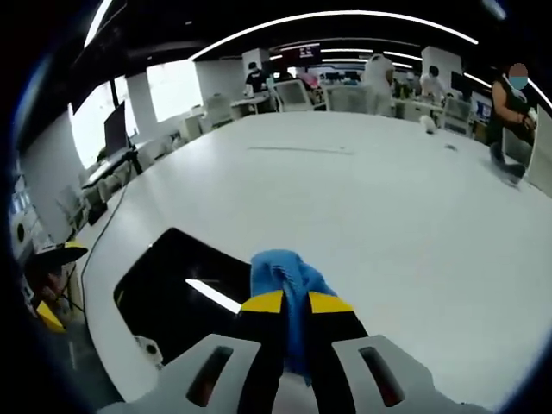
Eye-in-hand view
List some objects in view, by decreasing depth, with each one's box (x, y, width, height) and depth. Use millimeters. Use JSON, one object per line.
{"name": "office chair", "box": [205, 94, 28, 35], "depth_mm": 2983}
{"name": "office chair", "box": [273, 79, 41, 33], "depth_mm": 1761}
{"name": "office chair", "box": [323, 85, 48, 29], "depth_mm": 1456}
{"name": "white computer mouse", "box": [419, 115, 17, 19], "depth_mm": 562}

